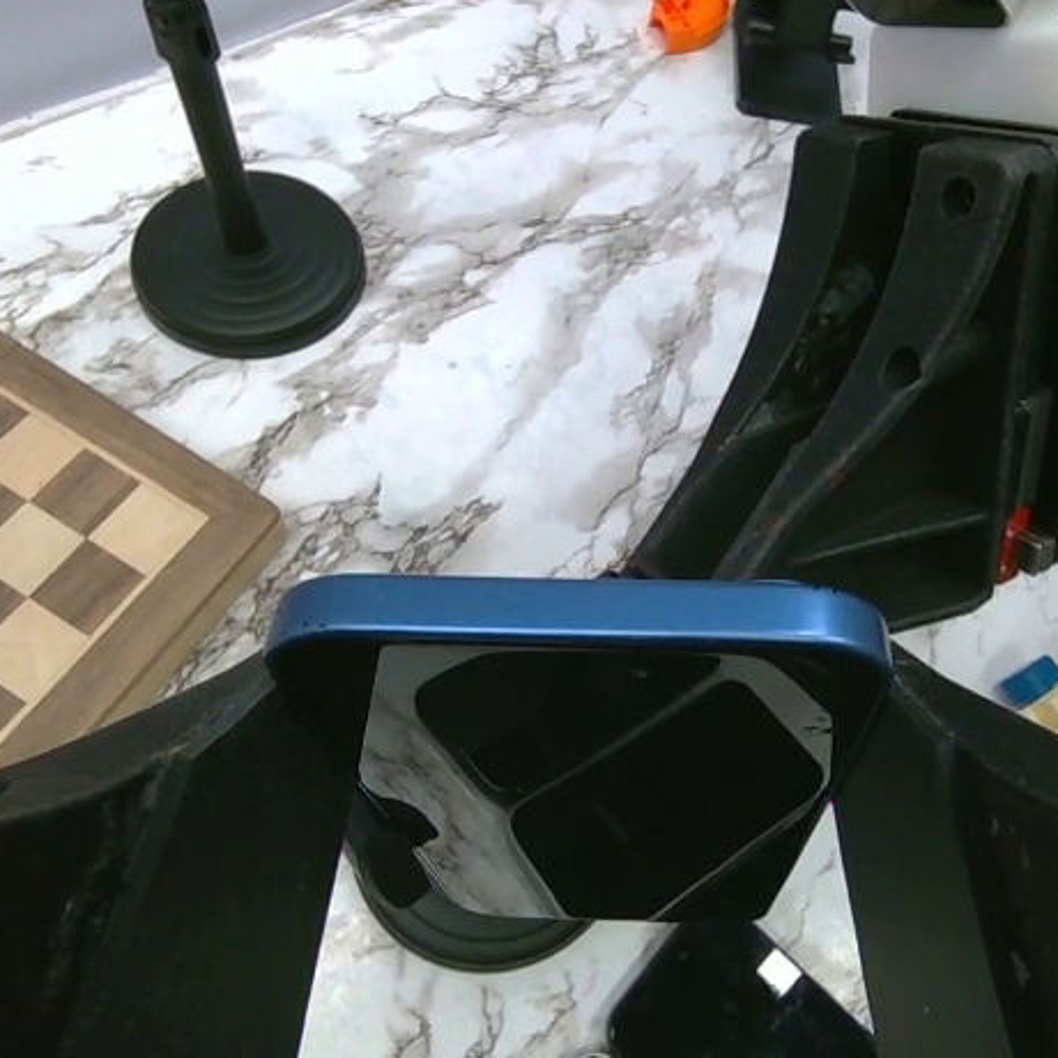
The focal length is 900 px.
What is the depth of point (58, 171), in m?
0.47
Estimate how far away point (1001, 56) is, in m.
0.18
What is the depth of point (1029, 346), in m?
0.18
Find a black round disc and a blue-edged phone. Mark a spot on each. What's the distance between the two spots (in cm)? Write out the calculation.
Black round disc: at (272, 300), depth ≈ 43.9 cm
Blue-edged phone: at (615, 748), depth ≈ 11.1 cm
Difference across the image ≈ 22.1 cm
Depth difference = 43.9 − 11.1 = 32.8 cm
Total distance = √(difference across the image² + depth difference²) = √(22.1² + 32.8²) = 39.6 cm
